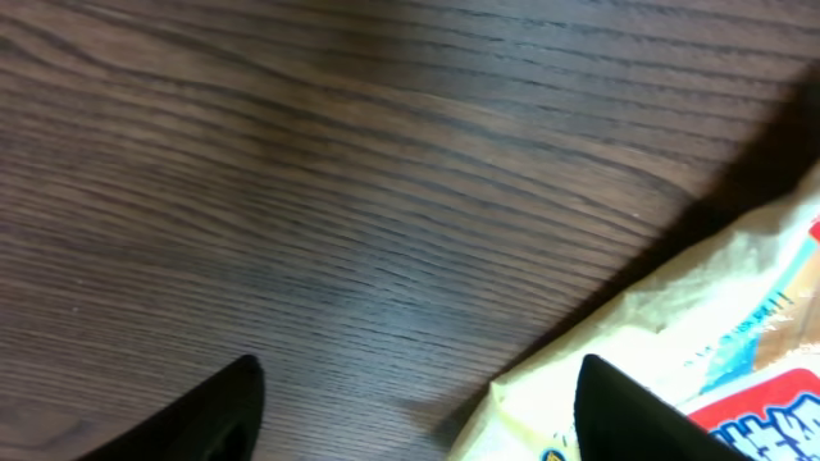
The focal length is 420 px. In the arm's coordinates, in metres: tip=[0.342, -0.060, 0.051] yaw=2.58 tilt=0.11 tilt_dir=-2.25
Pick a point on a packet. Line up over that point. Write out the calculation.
Packet: at (707, 332)
Spot straight below the gripper: (407, 268)
Error right in the image ~ 0.097 m
Error up in the image ~ -0.011 m
Image right, in the arm's axes = (cos(yaw), sin(yaw)) = (cos(2.58), sin(2.58)) = (-0.846, 0.533)
Image up, in the arm's axes = (-sin(yaw), cos(yaw)) = (-0.533, -0.846)
Move = error right * image right + error up * image up = 0.097 * (-0.846, 0.533) + (-0.011) * (-0.533, -0.846) = (-0.076, 0.061) m
Target = tip + move = (0.342, -0.060) + (-0.076, 0.061) = (0.266, 0.001) m
Distance to move = sqrt((-0.076)**2 + 0.061**2) = 0.097 m
Already lined up (within 0.02 m)? 0.097 >= 0.02, so no
